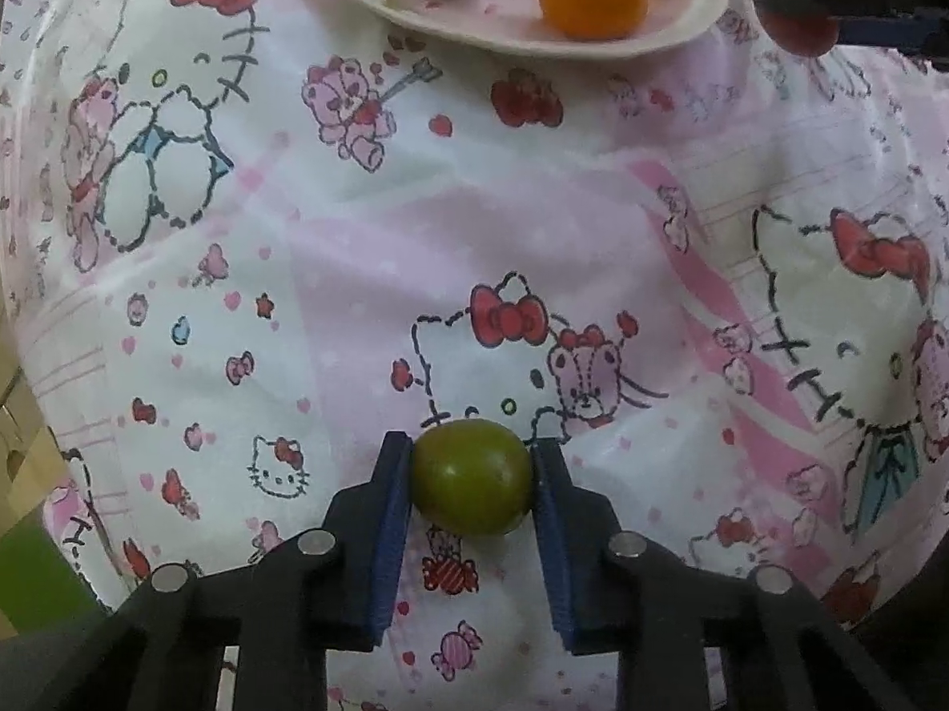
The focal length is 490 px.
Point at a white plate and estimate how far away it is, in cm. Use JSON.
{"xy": [695, 17], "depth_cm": 16.2}
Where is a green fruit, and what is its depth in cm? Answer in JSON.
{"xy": [471, 477], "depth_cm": 10.8}
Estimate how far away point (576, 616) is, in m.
0.066
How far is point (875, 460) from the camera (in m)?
0.125
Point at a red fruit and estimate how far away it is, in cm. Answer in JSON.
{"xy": [799, 33], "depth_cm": 10.3}
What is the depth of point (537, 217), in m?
0.156
